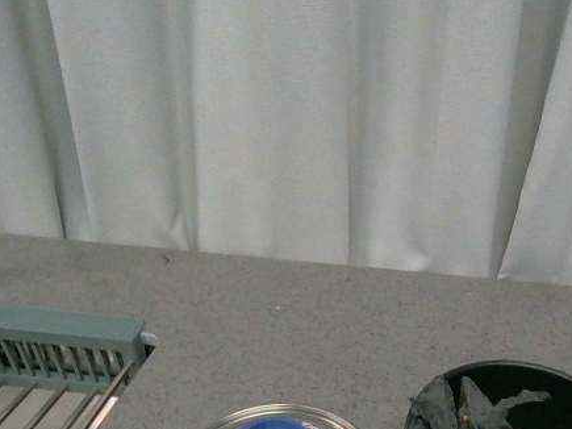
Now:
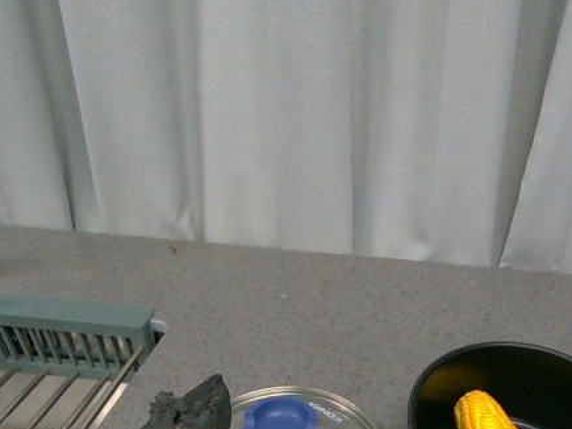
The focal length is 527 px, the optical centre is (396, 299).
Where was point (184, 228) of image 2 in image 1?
[177, 237]
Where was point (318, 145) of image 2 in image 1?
[314, 154]
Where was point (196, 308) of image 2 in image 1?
[188, 320]
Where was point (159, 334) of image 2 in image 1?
[150, 348]
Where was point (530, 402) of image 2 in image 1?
[530, 421]
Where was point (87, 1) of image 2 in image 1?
[78, 7]
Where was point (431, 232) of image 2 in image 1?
[429, 242]
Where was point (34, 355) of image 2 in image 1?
[22, 368]
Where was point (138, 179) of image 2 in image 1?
[130, 187]
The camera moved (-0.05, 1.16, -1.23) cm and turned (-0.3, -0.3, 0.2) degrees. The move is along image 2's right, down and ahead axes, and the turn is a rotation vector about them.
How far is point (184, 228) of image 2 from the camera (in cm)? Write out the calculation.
Match in image 1: (177, 237)
Lens distortion: small
Without the rotation = (177, 237) rotated by (0.3, 0.3, -0.2) degrees = (180, 235)
Shift in y = 235 - 228 = 7 px, too small to triangulate
Depth ≈ 72.0 cm
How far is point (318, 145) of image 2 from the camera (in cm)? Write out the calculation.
Match in image 1: (314, 154)
Lens distortion: small
Without the rotation = (314, 154) rotated by (0.3, 0.3, -0.2) degrees = (316, 151)
Shift in y = 151 - 145 = 6 px, too small to triangulate
Depth ≈ 62.8 cm
